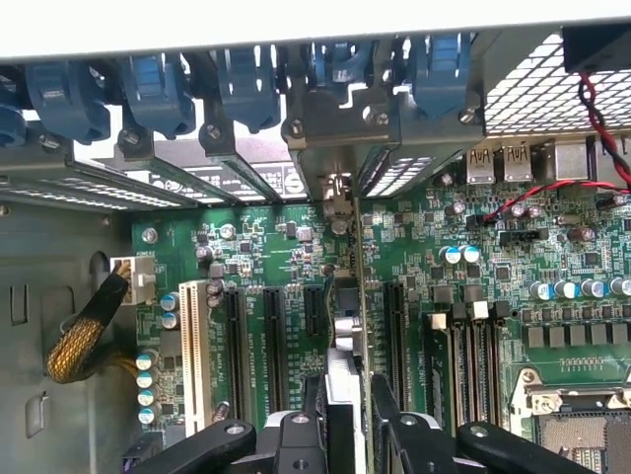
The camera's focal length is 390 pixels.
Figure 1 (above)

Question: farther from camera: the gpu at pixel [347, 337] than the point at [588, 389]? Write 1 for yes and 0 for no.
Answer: 0

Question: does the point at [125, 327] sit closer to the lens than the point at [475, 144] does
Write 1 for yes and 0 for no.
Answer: 0

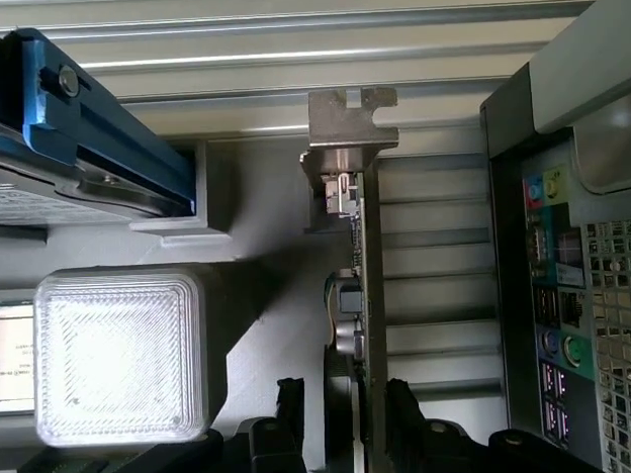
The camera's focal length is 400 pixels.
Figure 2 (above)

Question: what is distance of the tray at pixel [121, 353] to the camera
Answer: 61 mm

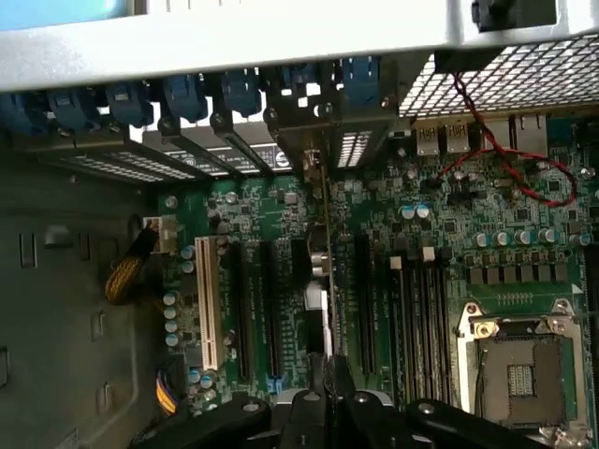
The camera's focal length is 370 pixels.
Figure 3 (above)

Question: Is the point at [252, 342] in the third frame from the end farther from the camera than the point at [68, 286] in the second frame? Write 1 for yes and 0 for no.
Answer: 1

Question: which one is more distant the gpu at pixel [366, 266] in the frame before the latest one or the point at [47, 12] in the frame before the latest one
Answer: The point at [47, 12] in the frame before the latest one

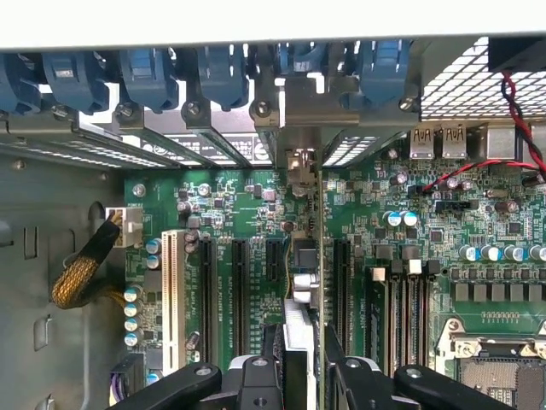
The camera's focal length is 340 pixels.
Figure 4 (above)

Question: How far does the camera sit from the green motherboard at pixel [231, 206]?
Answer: 210 mm

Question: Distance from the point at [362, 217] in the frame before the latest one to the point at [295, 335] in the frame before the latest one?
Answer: 90 mm

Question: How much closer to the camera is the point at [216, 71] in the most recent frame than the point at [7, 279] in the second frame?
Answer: 116 mm

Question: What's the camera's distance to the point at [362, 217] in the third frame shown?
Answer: 243 mm

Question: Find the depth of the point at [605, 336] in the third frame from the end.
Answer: 145 mm

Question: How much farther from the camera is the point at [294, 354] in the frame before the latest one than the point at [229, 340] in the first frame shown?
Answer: 44 mm

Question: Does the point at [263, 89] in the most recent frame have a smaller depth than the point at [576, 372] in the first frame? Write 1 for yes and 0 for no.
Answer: 1

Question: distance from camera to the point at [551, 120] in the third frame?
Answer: 220 mm

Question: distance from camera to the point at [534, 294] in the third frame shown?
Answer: 233 mm

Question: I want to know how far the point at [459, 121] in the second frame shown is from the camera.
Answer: 210 mm

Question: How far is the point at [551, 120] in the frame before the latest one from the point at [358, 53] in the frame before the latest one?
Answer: 187 mm

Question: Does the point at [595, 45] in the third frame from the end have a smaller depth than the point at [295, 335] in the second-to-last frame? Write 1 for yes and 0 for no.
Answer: 1

